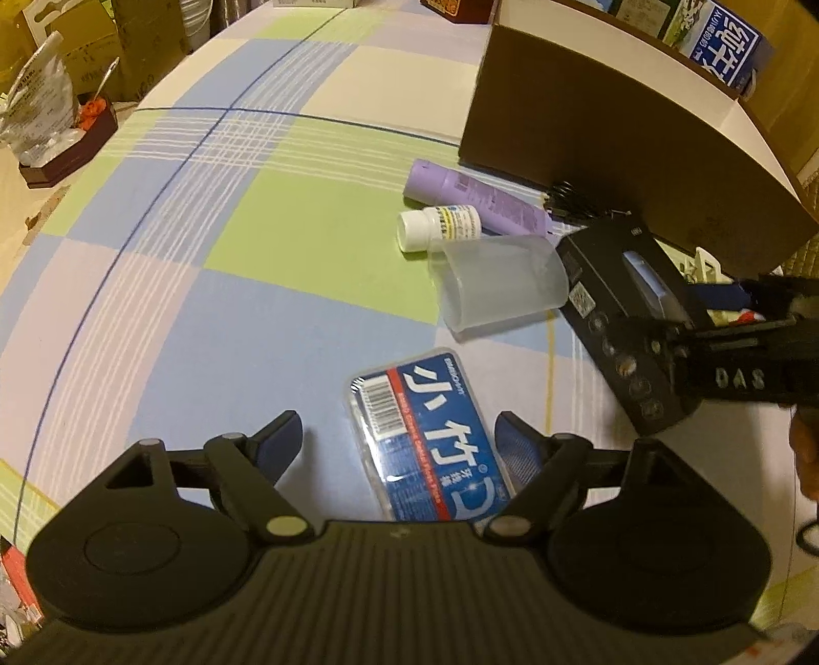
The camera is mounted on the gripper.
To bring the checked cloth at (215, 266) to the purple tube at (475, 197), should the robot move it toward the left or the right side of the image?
Right

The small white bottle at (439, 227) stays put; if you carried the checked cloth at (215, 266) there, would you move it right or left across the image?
Right

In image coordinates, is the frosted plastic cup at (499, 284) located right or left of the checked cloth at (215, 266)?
Right

